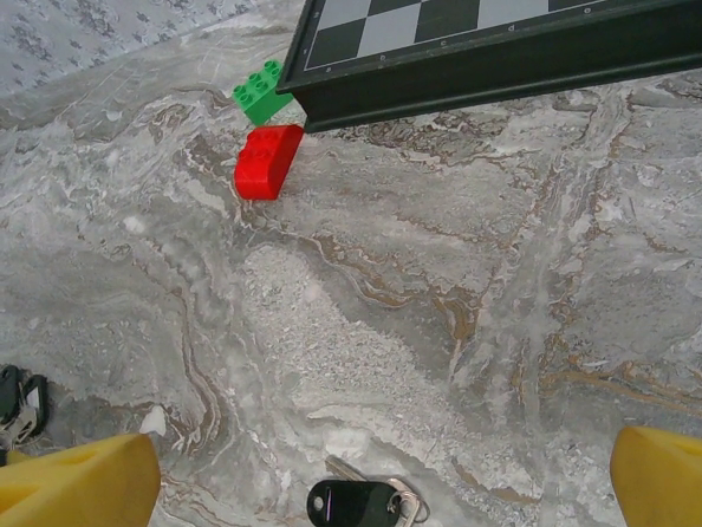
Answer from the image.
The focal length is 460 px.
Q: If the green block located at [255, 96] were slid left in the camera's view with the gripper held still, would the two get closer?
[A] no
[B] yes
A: A
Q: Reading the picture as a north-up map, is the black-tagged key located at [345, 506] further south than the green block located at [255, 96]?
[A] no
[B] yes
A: B
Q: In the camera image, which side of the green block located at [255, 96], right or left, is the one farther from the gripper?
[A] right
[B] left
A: B
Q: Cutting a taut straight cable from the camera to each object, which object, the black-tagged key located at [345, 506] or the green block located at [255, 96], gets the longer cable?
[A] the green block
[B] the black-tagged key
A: A
